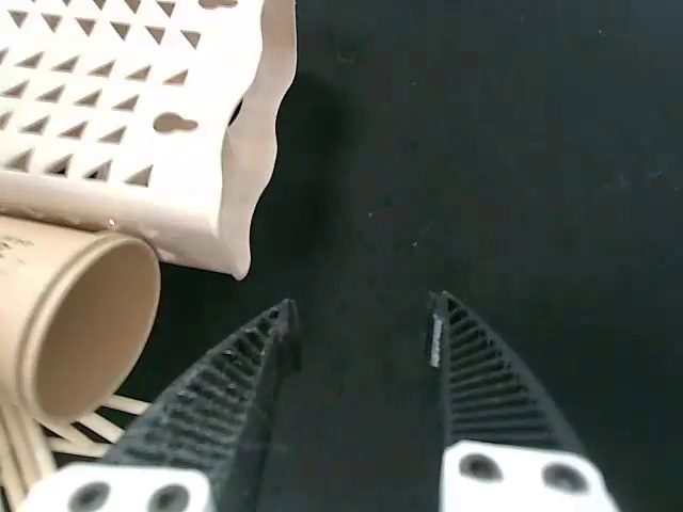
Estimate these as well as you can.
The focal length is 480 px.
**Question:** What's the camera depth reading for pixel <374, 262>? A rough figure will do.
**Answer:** 0.24 m

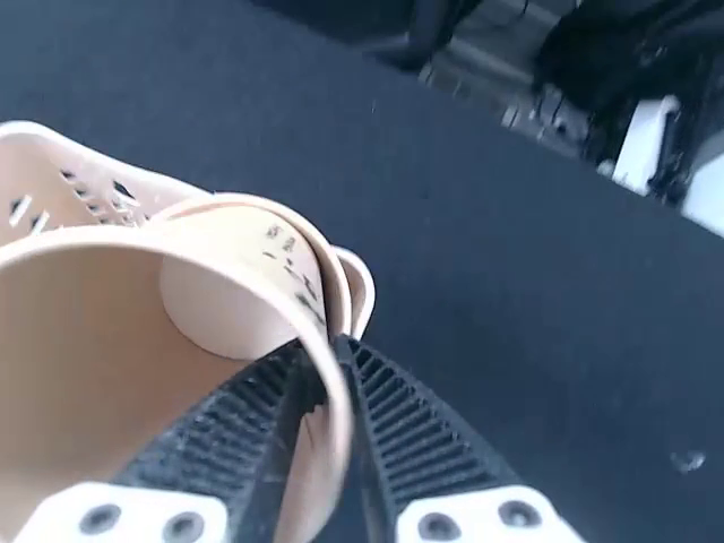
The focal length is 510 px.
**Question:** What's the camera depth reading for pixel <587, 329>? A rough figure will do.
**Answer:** 0.34 m

